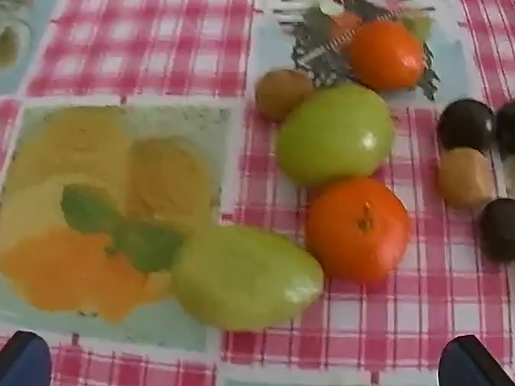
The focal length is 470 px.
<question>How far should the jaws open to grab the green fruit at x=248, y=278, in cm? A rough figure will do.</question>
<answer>About 4 centimetres.</answer>
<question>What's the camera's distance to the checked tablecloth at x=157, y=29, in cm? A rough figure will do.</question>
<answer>About 25 centimetres.</answer>
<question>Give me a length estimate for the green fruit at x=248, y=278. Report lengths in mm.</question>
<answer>About 53 millimetres.</answer>
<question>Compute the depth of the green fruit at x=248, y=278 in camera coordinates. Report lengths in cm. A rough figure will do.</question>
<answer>About 16 centimetres.</answer>
